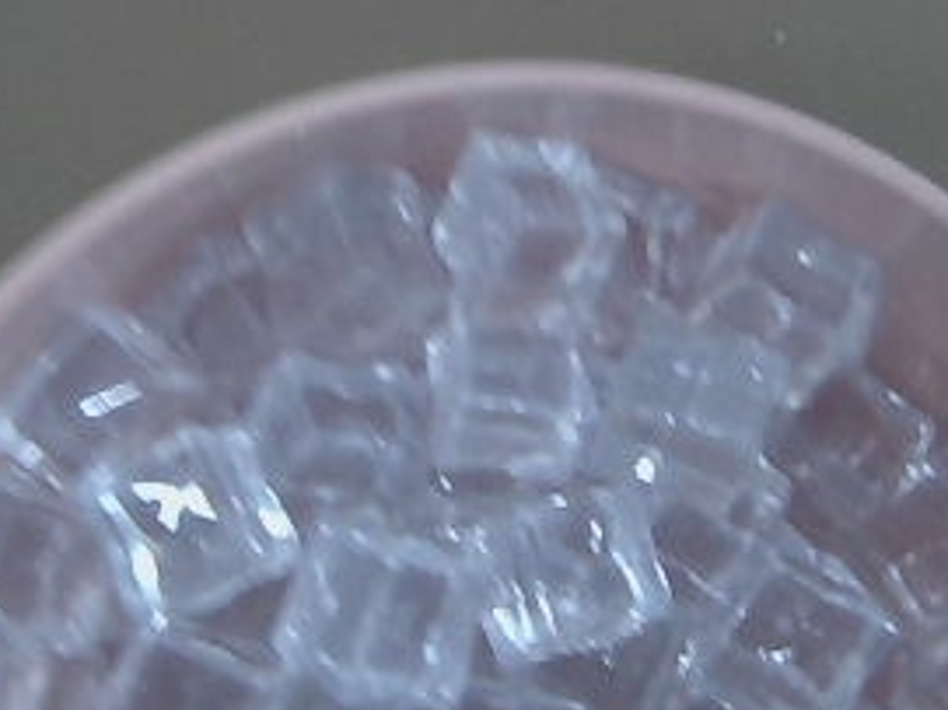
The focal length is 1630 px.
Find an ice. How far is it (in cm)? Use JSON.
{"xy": [187, 501], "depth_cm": 22.7}
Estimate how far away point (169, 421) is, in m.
0.230
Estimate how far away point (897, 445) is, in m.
0.259
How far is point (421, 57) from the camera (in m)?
0.318
